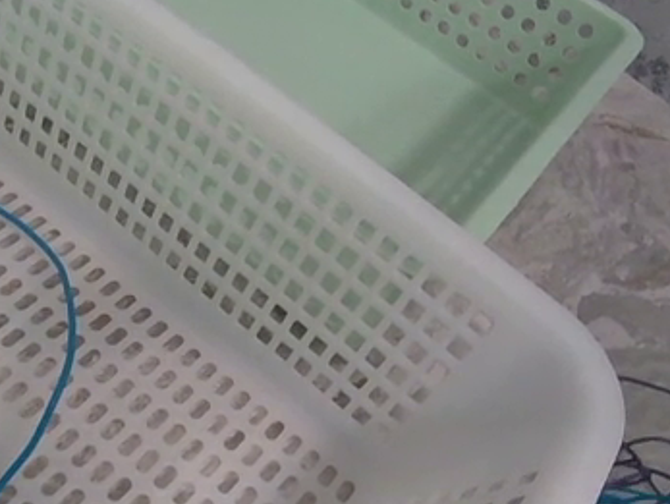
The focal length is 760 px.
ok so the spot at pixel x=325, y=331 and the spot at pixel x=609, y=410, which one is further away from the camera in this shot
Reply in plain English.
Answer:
My answer is the spot at pixel x=325, y=331.
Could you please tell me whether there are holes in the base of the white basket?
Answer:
Yes, its base has rows of elongated holes.
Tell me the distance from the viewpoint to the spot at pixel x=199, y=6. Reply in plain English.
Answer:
About 18.4 inches from the camera.
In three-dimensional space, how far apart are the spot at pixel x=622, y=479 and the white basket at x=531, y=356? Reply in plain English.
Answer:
About 5.6 inches, straight-line.
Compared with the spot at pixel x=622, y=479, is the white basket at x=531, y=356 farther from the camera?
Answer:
No
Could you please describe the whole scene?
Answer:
A white plastic basket with perforated sides and base fills much of the view, with a blue cable curving across its left side. Behind it is a pale green basket with round holes in its side. Both are on a mottled greyish surface, and some dark and blue cables are visible at the lower right.
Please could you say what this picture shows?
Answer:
It shows a close view of a white perforated plastic basket beside a pale green one, with a few thin cables in view.
